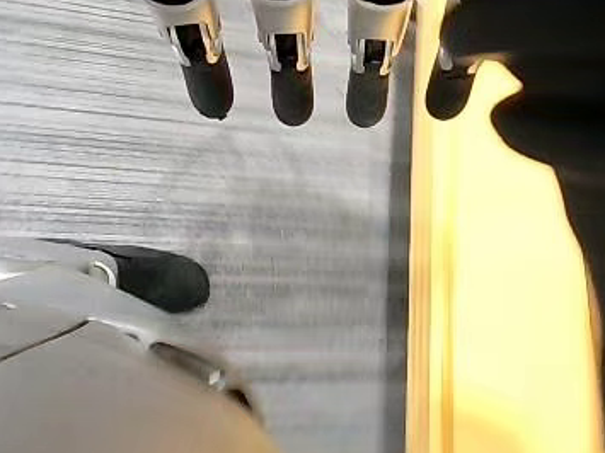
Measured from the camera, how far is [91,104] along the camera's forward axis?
53.5 cm

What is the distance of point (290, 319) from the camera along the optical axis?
0.562m

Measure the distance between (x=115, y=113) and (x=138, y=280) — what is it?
0.175 meters

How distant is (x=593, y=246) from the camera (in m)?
0.059

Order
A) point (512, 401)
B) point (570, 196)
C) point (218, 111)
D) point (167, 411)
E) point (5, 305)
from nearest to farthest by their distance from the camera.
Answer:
point (570, 196), point (167, 411), point (5, 305), point (218, 111), point (512, 401)

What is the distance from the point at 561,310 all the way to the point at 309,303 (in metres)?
0.253

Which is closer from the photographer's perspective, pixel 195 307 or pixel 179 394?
pixel 179 394

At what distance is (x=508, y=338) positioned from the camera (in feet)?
1.365

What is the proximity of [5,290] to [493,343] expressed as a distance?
1.172ft

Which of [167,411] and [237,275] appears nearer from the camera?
[167,411]

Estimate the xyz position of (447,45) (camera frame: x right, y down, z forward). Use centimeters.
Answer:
(2.2, -2.7, 7.6)

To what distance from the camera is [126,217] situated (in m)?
0.534

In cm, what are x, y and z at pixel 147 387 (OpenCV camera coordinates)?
(-3.3, 3.5, 11.5)

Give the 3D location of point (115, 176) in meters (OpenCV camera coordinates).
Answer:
(-0.192, -0.052, 0.535)

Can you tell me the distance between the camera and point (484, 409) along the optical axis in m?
0.403

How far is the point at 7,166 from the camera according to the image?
514 mm

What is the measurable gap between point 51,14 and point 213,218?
0.268 metres

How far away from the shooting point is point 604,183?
0.174ft

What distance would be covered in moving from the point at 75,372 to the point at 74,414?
2.6 cm

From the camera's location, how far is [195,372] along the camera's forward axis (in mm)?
175

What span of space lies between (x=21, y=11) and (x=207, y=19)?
0.504m

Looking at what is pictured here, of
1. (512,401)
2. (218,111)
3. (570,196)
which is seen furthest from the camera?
(512,401)

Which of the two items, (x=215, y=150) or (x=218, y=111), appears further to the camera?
(x=215, y=150)
